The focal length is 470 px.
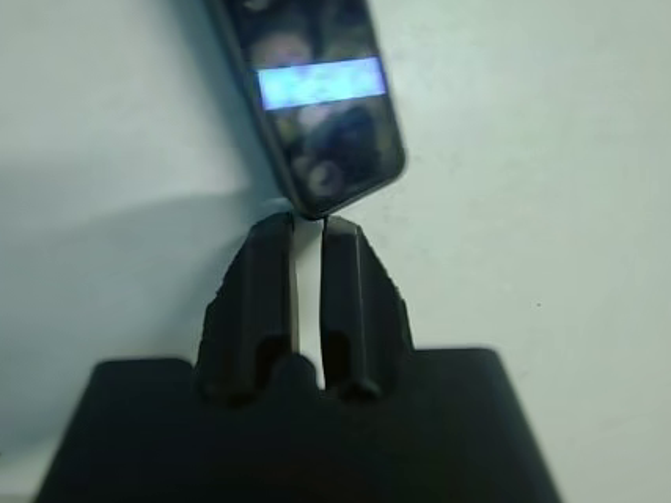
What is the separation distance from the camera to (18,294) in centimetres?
9.0

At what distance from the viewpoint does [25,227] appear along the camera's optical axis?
0.280 ft

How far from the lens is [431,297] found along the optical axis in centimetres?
12.8

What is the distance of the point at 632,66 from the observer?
0.12 m

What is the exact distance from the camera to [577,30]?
11.0cm

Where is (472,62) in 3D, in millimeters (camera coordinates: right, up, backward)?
(30, 42, -104)

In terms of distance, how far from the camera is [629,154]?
131mm

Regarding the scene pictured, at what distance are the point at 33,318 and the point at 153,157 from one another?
1.65 inches

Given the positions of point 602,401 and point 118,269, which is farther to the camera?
point 602,401

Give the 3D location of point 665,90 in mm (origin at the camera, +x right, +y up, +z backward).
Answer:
(87, 42, -127)

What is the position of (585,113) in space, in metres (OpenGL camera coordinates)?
(0.063, 0.035, -0.121)

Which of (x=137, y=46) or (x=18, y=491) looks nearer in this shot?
(x=137, y=46)

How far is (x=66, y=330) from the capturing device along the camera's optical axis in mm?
96

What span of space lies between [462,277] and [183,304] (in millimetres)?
73

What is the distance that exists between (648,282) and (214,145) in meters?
0.14

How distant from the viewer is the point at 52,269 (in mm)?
90

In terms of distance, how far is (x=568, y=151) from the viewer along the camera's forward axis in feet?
0.41

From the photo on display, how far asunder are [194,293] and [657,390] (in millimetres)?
181

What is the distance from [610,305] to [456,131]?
0.287 ft

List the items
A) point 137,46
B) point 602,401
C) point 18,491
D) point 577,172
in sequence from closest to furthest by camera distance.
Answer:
point 137,46, point 18,491, point 577,172, point 602,401

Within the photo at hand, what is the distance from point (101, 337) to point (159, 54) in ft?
0.20

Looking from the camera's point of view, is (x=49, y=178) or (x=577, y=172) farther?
(x=577, y=172)

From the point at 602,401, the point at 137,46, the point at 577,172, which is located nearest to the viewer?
the point at 137,46
